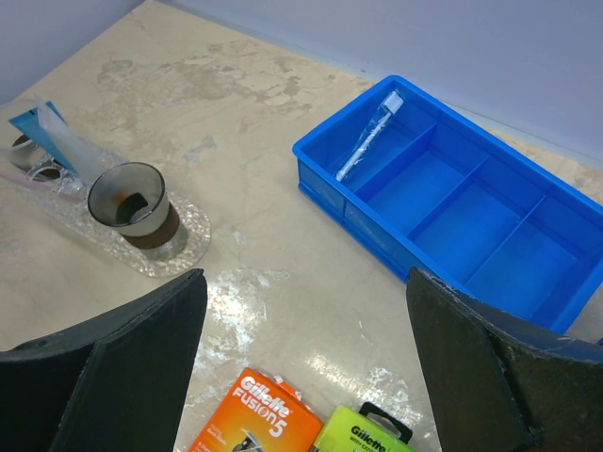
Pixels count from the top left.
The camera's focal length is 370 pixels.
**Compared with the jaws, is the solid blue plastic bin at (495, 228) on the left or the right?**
For the solid blue plastic bin at (495, 228), it's right.

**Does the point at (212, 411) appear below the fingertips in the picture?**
Yes.

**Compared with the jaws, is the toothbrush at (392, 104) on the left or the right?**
For the toothbrush at (392, 104), it's right.

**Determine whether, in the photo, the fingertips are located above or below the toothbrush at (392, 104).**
The fingertips appear below the toothbrush at (392, 104) in the photo.

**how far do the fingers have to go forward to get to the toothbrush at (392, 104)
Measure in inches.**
Looks like 15.0 in.

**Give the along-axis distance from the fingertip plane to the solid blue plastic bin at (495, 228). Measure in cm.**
Around 23.5 cm to go.

